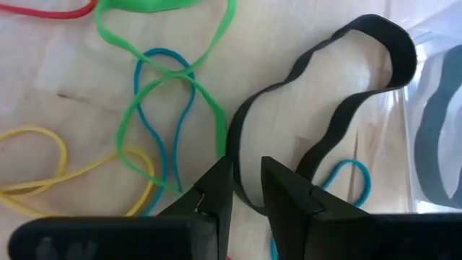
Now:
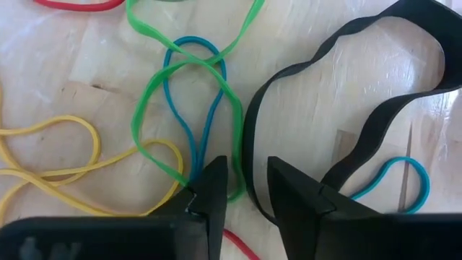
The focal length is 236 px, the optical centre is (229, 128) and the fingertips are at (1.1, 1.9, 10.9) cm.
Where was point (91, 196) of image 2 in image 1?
[59, 207]
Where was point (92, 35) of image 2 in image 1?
[57, 42]
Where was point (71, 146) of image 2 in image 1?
[36, 158]
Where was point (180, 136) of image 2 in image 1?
[150, 145]
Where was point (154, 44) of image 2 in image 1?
[122, 54]
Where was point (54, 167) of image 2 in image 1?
[17, 181]
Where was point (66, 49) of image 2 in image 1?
[29, 56]
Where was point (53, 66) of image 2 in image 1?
[14, 72]
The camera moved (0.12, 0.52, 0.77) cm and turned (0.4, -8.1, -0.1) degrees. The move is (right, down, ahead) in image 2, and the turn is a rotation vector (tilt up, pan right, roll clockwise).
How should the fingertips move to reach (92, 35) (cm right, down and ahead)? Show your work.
Match in image 1: (57, 42)
Lens distortion: small
Corrected for the turn = (57, 42) rotated by (-0.4, 8.1, 0.1) degrees = (104, 51)
Shift in y = 51 - 35 = 16 px
Pixels from centre = 51 - 128 = -77 px
Depth = (focal length * move down - pixels from centre * move ahead) / shift = (236 * 0.52 - (-77) * 0.77) / 16 = (122.72 - (-59.29)) / 16 = 182.01 / 16 = 11.4 cm
Right of the camera = (x - centre x) * depth / focal length = (92 - 229) * 11.4 / 236 = -6.6 cm
Down from the camera = (y - centre y) * depth / focal length = (35 - 128) * 11.4 / 236 = -4.5 cm
Offset = (right, down, depth) - fingertips = (-6.6, -4.5, 11.4) - (1.1, 1.9, 10.9) = (-7.7, -6.4, 0.5) cm
Between the fingers? no
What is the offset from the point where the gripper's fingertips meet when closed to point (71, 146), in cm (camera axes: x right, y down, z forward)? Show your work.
Match in image 1: (36, 158)
Lens distortion: small, but the shift is too small to rely on once the turn is undone
Depth by eye ~ 10.0 cm
Right of the camera = (x - centre x) * depth / focal length = (71 - 229) * 10.0 / 236 = -6.7 cm
Down from the camera = (y - centre y) * depth / focal length = (146 - 128) * 10.0 / 236 = 0.8 cm
Offset = (right, down, depth) - fingertips = (-6.7, 0.8, 10.0) - (1.1, 1.9, 10.9) = (-7.8, -1.1, -0.9) cm
Between the fingers? no
